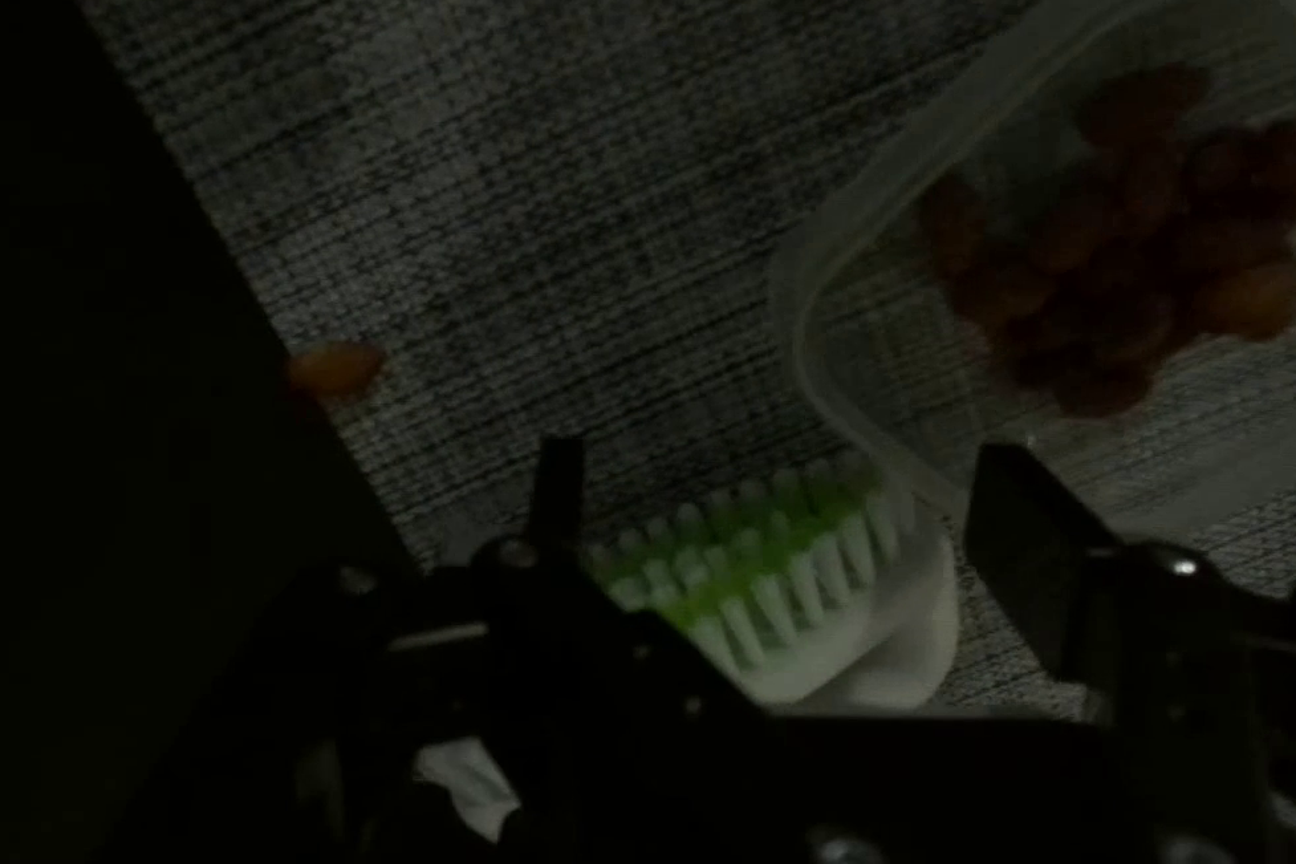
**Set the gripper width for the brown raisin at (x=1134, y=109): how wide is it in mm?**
12 mm.

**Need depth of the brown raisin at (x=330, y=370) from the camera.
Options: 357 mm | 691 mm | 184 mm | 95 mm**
184 mm

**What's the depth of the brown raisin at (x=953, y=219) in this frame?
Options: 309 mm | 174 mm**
174 mm

